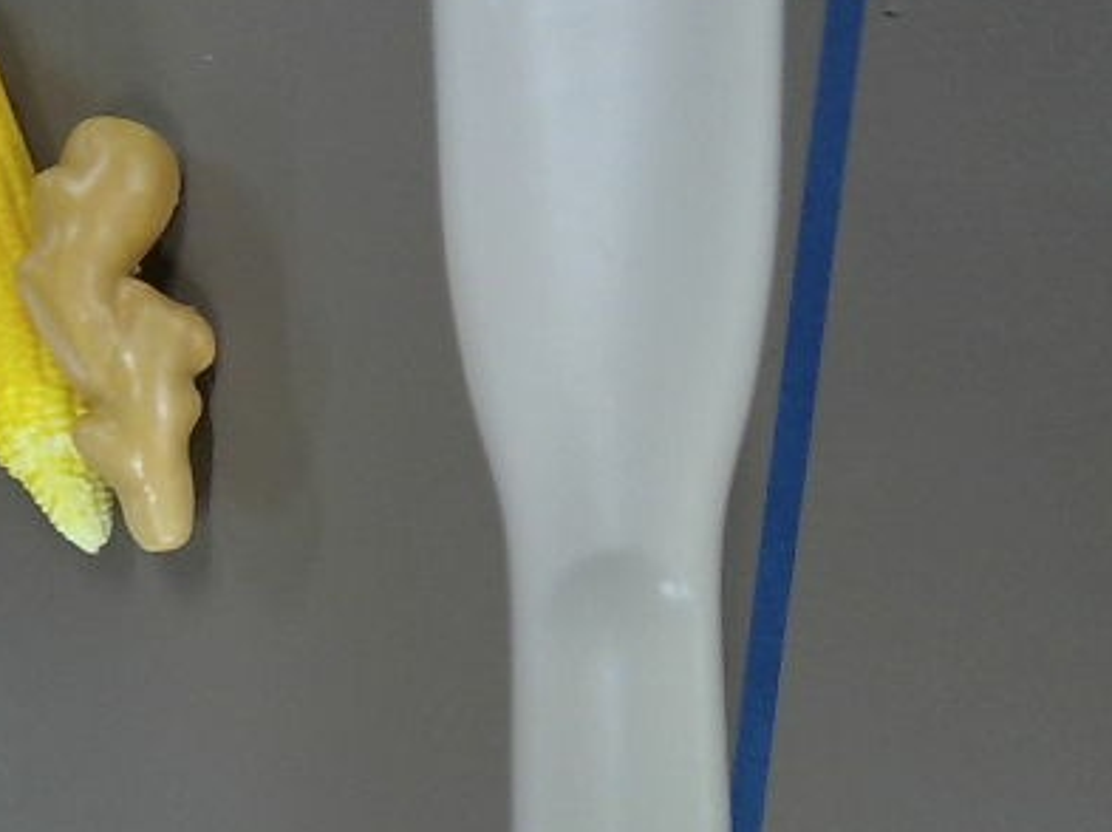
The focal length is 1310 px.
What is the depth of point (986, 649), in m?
0.341
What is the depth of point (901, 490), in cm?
34.4
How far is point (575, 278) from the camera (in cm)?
13.2
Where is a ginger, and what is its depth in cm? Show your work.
Location: (131, 349)
Edges: (76, 124), (167, 548)
Apparent size = sqrt((167 - 76)^2 + (548 - 124)^2) = 434 px
Actual size: about 13.1 cm
Depth = focal length * actual size / apparent size = 1310 * 13.1 / 434 = 39.5 cm
